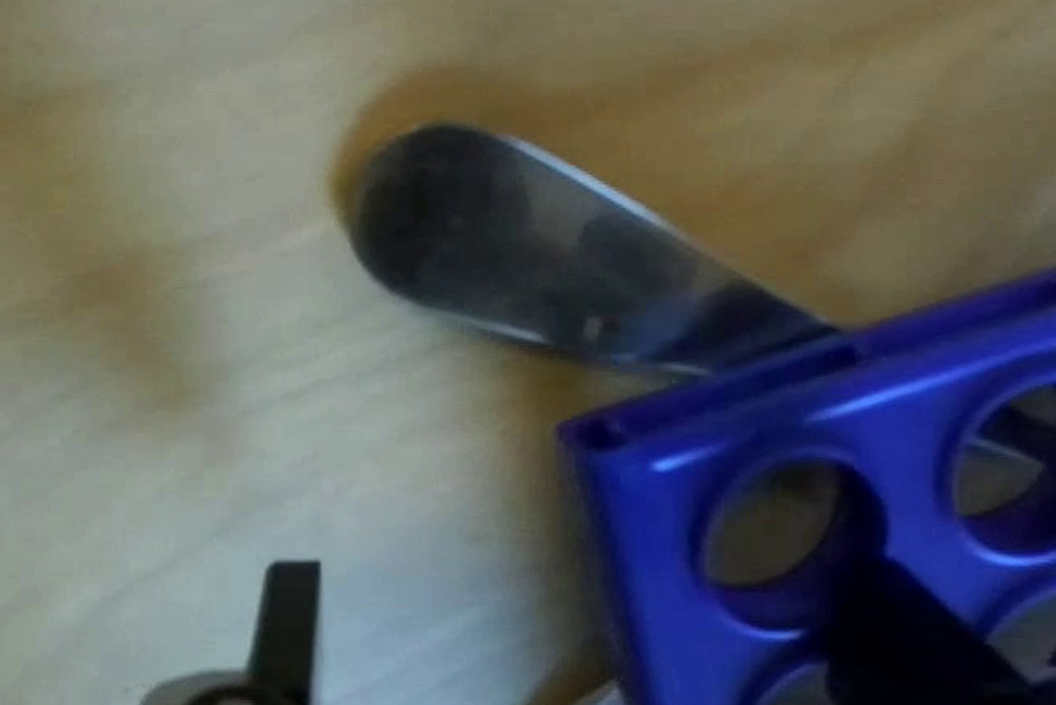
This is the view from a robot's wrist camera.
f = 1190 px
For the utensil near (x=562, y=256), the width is 23 mm.
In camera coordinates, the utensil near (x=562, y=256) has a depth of 162 mm.
